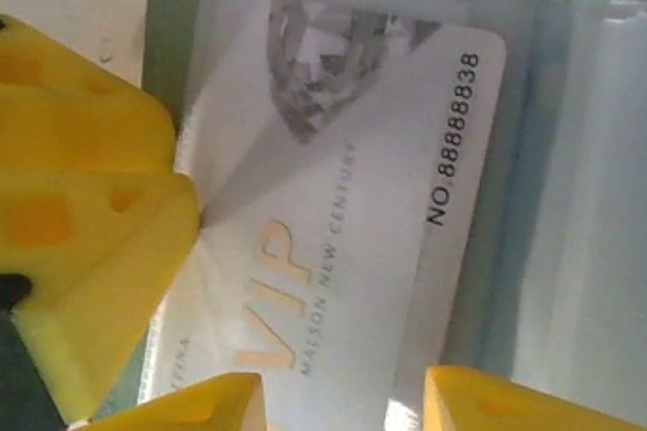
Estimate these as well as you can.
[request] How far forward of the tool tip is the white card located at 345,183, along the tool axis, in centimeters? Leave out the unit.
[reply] 3.2
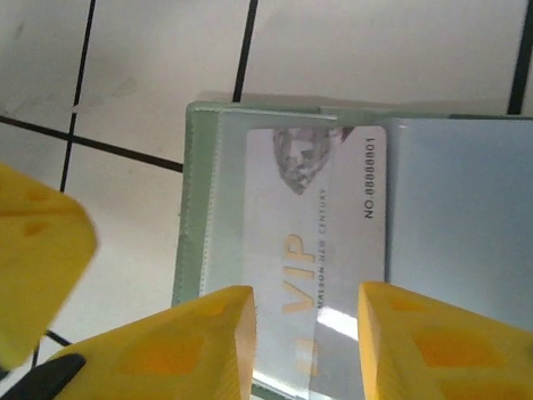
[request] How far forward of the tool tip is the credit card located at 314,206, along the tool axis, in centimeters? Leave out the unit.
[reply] 5.7
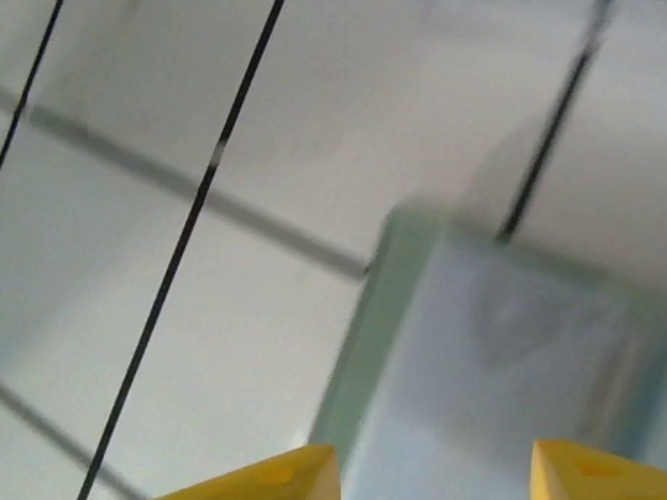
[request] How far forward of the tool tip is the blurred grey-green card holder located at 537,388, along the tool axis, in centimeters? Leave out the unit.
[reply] 4.2
